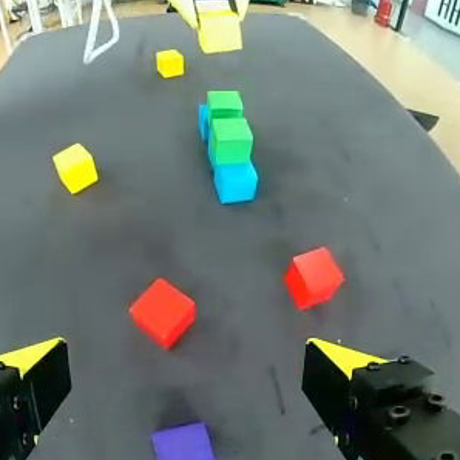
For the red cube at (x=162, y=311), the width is four centimetres.
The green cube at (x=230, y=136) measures four centimetres across.
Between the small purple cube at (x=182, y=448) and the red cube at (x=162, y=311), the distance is nine centimetres.
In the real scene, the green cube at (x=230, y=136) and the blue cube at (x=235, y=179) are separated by four centimetres, point to point.
